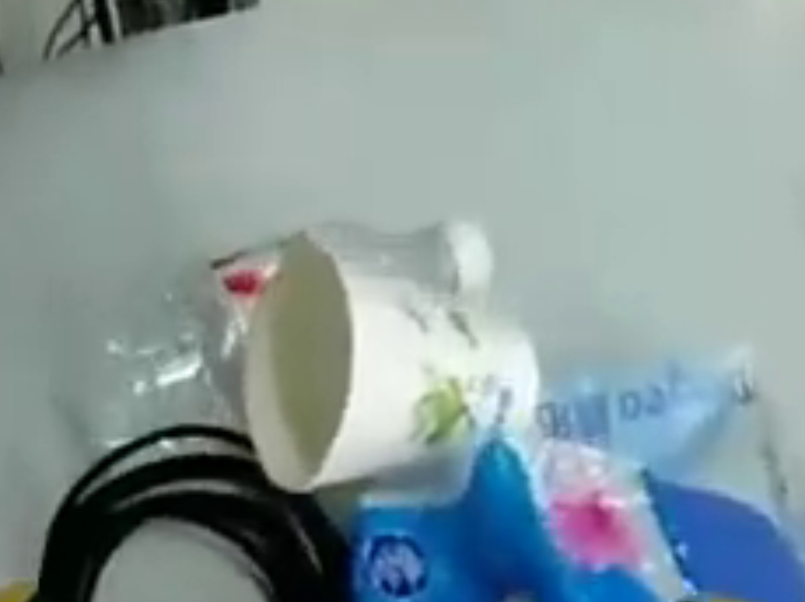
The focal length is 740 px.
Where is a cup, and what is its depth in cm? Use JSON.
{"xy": [376, 372], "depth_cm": 20.4}
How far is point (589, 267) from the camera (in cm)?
35.1
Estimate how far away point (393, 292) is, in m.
0.218
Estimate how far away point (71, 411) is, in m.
0.292
